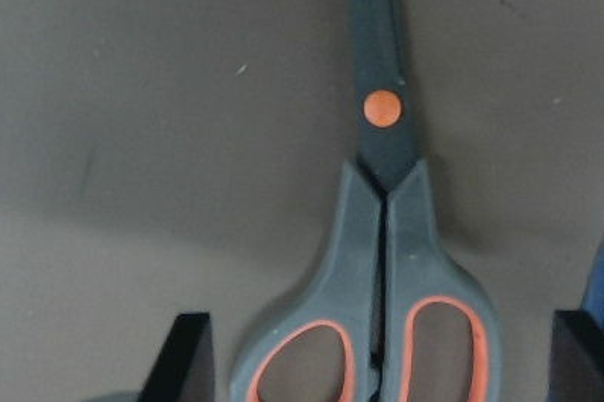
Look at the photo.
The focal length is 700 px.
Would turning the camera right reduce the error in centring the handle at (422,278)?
Yes
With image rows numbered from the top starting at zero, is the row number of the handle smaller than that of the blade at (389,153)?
No
